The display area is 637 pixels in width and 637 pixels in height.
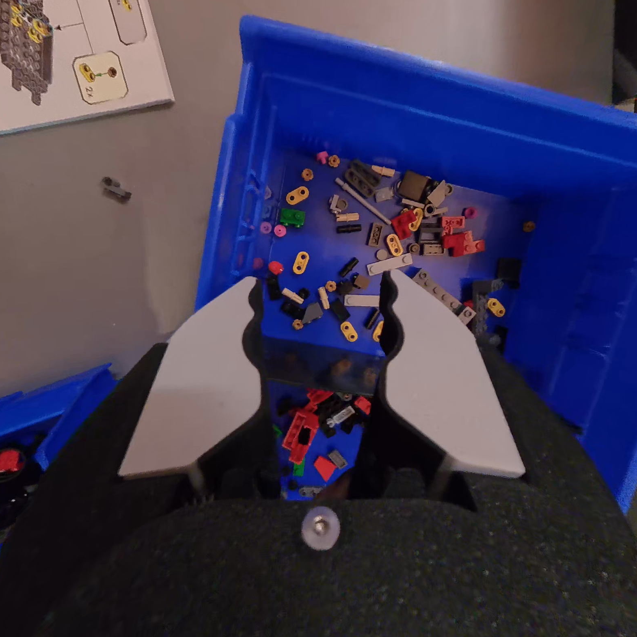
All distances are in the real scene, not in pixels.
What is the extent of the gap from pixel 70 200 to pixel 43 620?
9.56 inches

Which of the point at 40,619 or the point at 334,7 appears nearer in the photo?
the point at 40,619

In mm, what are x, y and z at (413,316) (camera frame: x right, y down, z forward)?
(30, -1, 100)

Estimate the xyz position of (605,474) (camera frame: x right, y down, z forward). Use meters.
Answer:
(0.144, 0.078, 0.164)

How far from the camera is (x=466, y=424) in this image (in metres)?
0.070

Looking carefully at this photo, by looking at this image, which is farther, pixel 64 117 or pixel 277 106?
pixel 64 117

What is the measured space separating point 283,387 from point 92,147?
20.5 cm

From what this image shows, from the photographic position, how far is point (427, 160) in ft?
0.623

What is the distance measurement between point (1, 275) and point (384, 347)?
26.8cm

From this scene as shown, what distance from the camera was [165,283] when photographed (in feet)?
0.764

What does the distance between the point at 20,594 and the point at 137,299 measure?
0.692 ft

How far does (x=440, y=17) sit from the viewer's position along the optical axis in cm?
19.6

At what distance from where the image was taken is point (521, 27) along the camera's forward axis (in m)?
0.198

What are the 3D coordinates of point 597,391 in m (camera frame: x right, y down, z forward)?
(0.149, 0.039, 0.172)

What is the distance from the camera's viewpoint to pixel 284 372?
0.183 metres

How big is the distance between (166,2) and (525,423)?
0.280 meters

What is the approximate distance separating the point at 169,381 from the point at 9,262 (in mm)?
232

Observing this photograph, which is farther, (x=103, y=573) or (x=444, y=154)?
(x=444, y=154)

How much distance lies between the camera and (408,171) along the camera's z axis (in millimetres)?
209

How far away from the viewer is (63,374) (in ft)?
0.811

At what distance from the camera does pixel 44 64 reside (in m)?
0.196

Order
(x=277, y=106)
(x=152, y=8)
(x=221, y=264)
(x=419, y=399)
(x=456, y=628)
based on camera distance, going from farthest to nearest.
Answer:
1. (x=152, y=8)
2. (x=277, y=106)
3. (x=221, y=264)
4. (x=419, y=399)
5. (x=456, y=628)

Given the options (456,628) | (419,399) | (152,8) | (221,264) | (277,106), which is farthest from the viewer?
(152,8)
